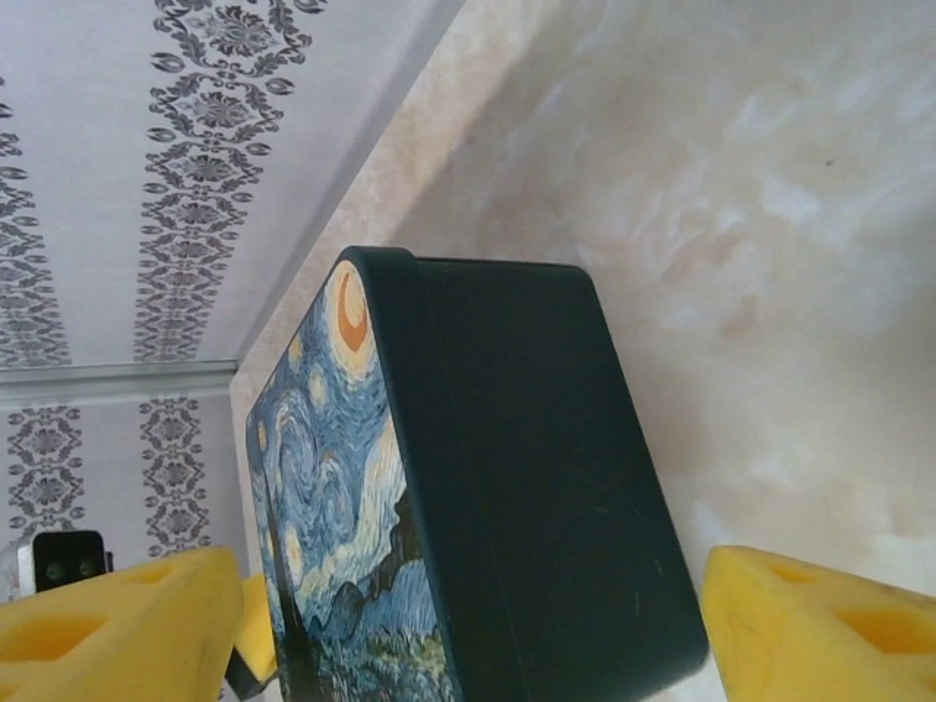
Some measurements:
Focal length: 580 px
(1) Sideways and up-down adjustment to point the claw at the painted night-sky box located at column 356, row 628?
Solution: Slide 3.2 cm to the left and 6.6 cm down.
(2) What's the approach-axis offset to the painted night-sky box from the fingertips?
Solution: The painted night-sky box is 4.3 cm ahead.
